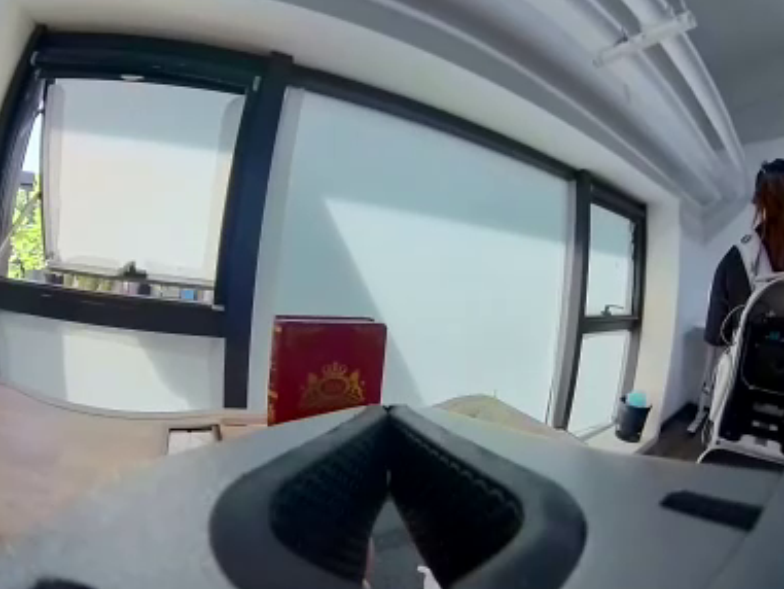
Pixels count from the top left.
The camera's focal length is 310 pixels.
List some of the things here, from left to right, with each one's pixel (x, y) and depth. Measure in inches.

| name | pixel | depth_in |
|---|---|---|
| dark red box | [319, 365] | 16.9 |
| black trash bin | [630, 417] | 63.0 |

